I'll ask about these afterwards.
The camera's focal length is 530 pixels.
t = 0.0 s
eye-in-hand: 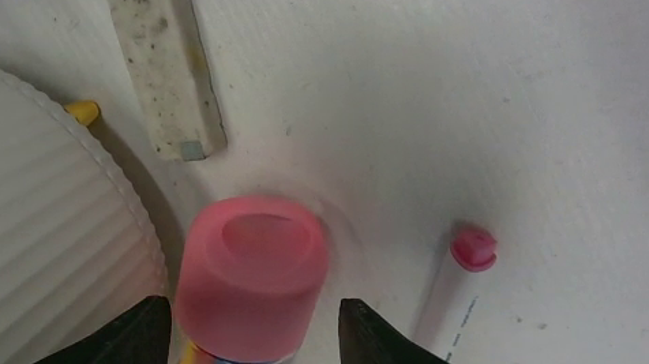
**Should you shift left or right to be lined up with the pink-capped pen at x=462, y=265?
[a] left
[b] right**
b

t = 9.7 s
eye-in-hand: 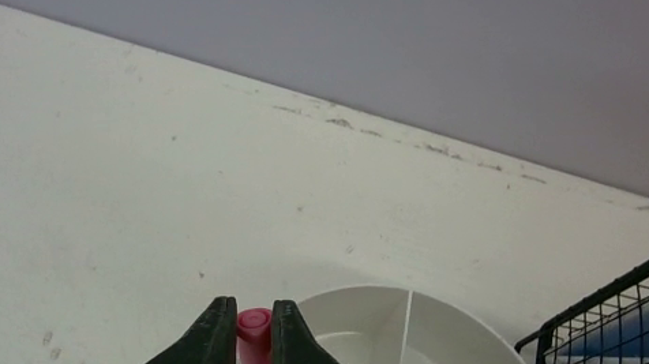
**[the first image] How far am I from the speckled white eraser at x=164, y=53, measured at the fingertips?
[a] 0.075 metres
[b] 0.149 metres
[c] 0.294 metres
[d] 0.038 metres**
a

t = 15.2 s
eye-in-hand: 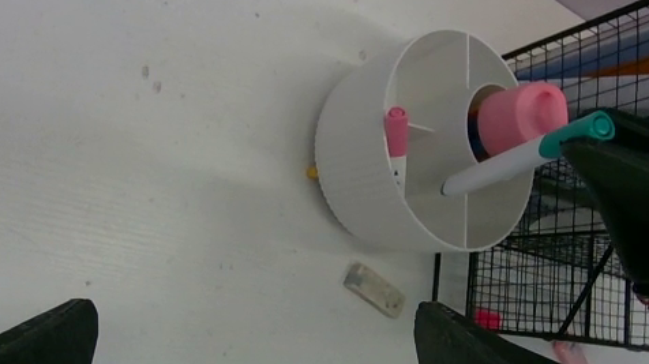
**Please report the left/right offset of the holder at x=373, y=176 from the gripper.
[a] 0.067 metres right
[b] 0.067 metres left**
a

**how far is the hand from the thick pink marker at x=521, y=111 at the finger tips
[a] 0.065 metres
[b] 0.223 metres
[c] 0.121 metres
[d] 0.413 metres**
b

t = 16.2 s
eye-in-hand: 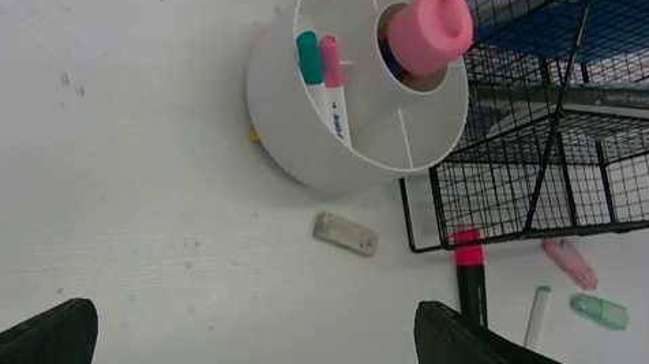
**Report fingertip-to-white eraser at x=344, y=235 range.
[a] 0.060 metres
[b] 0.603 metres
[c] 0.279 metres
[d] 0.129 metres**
c

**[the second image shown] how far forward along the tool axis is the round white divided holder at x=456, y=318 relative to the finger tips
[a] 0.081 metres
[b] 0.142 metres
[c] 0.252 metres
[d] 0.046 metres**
d

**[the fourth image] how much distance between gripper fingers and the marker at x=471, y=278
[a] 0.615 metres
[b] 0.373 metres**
b

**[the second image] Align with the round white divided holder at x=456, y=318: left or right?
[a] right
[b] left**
a

